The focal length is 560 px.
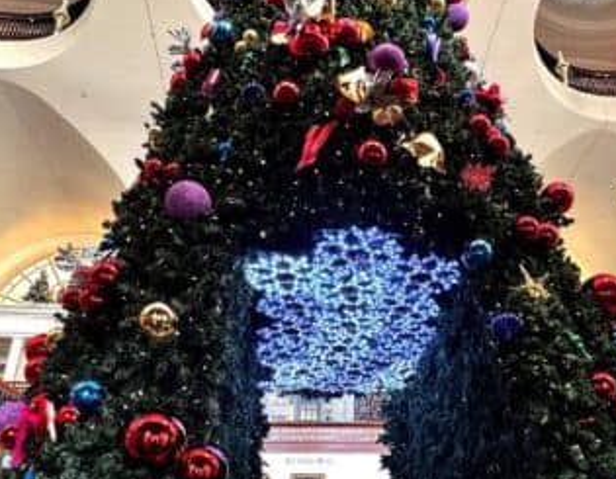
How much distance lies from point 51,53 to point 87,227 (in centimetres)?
375

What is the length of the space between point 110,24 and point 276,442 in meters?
8.14

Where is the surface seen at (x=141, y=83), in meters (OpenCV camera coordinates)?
(-2.68, -2.45, 10.25)

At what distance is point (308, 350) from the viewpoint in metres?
2.59

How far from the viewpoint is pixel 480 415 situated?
194cm

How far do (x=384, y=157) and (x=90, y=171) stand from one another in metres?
10.7

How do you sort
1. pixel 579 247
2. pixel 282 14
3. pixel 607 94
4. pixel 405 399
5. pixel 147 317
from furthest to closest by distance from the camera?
pixel 579 247 > pixel 607 94 > pixel 405 399 > pixel 282 14 > pixel 147 317

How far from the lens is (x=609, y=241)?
11.9 meters

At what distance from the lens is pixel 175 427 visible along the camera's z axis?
52.2 inches

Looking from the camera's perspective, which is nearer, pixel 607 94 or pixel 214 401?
pixel 214 401

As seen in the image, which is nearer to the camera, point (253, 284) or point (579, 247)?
point (253, 284)

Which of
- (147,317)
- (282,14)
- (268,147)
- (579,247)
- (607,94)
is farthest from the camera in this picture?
(579,247)

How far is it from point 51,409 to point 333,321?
4.03 feet

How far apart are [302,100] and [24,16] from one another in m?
10.6

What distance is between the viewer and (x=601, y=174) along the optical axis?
11.2m

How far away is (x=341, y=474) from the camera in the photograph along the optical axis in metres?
11.3

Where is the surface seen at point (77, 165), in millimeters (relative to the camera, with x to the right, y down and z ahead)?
(-4282, -1247, 11500)

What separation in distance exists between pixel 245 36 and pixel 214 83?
0.24 metres

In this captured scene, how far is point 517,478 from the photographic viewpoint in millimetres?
1598

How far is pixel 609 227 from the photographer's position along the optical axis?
11.8 metres

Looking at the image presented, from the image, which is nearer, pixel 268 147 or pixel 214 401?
pixel 214 401

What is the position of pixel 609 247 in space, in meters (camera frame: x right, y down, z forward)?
(6.69, 0.24, 12.03)

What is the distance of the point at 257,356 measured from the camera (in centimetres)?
257
